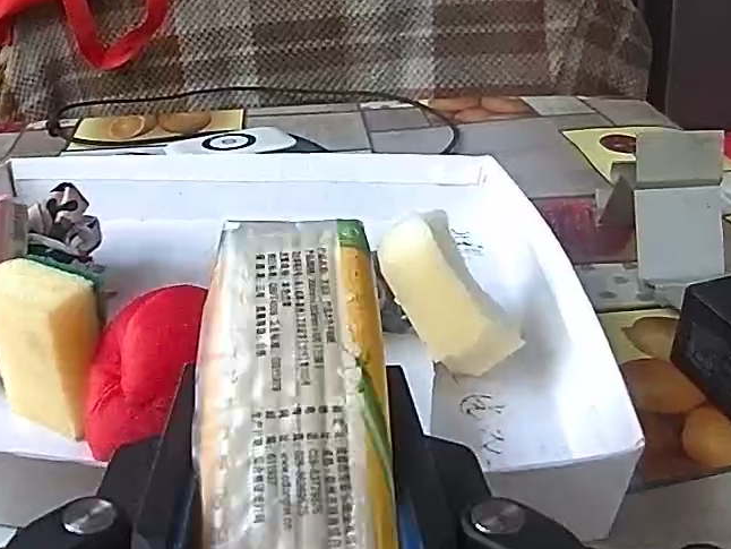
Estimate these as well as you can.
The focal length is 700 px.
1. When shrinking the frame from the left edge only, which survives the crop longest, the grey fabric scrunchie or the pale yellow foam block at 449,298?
the pale yellow foam block
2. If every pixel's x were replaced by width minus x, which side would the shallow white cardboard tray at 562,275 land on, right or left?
left
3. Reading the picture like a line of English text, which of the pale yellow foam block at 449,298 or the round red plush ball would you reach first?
the round red plush ball
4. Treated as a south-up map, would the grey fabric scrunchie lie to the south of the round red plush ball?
yes
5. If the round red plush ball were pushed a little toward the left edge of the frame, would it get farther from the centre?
yes
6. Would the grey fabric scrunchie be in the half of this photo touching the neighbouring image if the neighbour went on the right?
no
